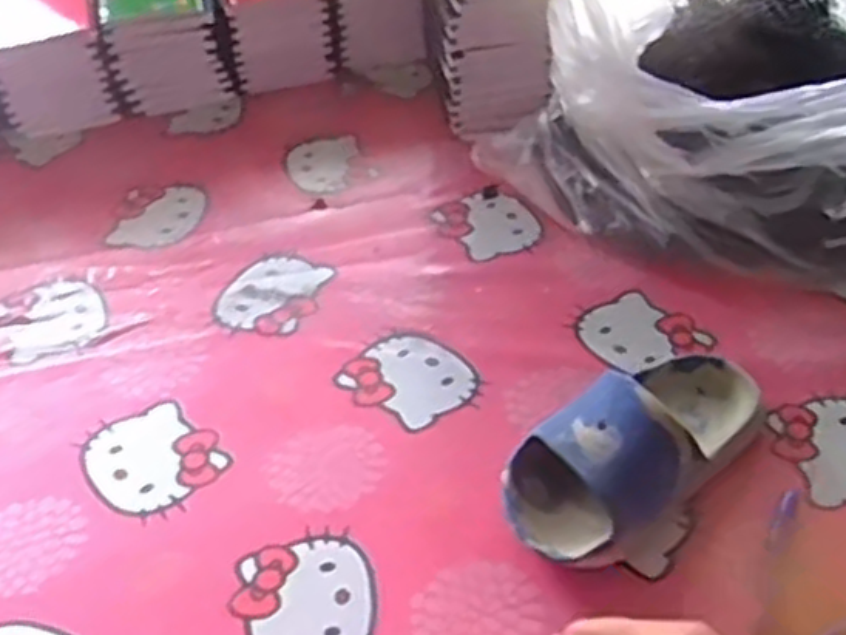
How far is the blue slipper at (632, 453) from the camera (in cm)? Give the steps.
Edge pixels: (702, 355), (565, 565)
Real size parallel to the image plane ≈ 14.2 cm
Size in the image = √((702 − 565)² + (565 − 355)²) = 251 px
Focal length ≈ 1010 px
Distance from the camera = focal length × real size / size in the image = 1010 × 14.2 / 251 = 57.1 cm
